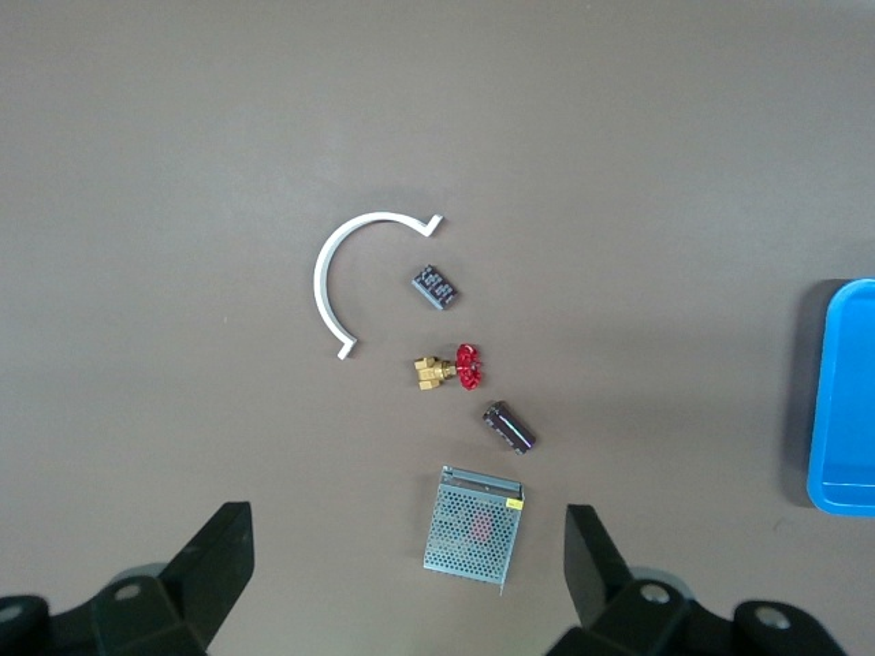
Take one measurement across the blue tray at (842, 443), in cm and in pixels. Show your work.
Physical span ≈ 25.1 cm
Edges: (841, 289), (841, 514)
Apparent span = 514 - 289 = 225 px
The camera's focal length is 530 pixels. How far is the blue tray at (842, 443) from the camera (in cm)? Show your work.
Depth = focal length · physical span / apparent span = 530 · 25.1 / 225 = 59.1 cm
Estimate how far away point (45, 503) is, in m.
0.703
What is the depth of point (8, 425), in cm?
69.2
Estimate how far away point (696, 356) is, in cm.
60.5
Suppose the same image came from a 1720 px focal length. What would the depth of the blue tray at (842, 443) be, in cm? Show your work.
Depth = focal length · physical span / apparent span = 1720 · 25.1 / 225 = 191.9 cm
